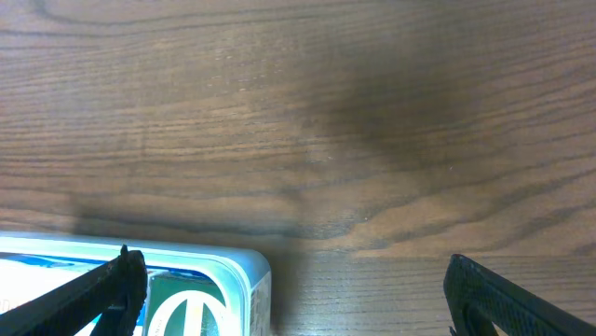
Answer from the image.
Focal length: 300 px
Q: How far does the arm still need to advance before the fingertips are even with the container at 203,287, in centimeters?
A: Approximately 5.9 cm
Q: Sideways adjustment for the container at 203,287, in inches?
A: 2.1 in to the left
